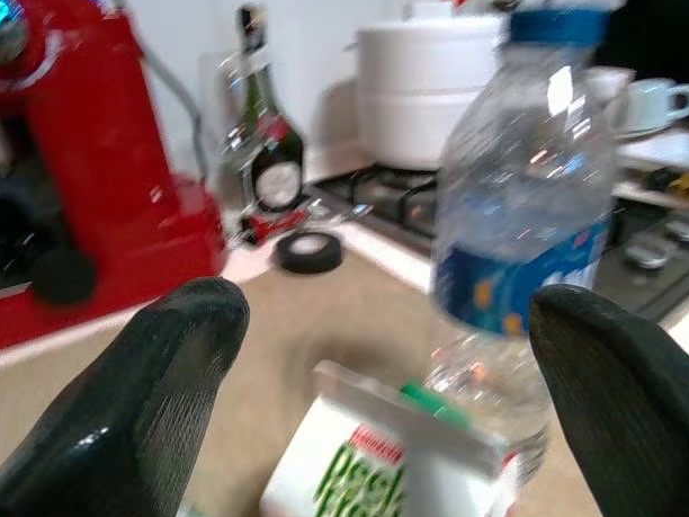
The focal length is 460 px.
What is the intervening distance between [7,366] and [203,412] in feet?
1.181

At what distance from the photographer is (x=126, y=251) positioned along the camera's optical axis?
398mm

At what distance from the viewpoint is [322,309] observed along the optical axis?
0.398 meters

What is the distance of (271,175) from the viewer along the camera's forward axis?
0.569 metres

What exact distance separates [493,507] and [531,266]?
0.266 feet

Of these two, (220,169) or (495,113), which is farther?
(220,169)

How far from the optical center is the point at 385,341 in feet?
1.153

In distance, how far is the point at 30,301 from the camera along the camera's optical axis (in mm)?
368

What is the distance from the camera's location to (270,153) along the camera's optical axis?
1.835 ft

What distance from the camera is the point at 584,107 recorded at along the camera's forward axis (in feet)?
0.523

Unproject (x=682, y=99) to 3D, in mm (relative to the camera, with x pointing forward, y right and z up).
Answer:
(846, 623, 293)

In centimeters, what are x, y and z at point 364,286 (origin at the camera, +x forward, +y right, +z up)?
(42.8, 1.8, -2.7)

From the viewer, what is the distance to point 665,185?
23.51 inches

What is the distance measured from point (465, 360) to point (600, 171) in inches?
3.67

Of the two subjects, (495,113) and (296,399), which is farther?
(296,399)

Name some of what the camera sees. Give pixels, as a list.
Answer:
- dark glass bottle (262, 141)

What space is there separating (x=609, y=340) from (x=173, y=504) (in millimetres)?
74

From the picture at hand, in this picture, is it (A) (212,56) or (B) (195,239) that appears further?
(A) (212,56)
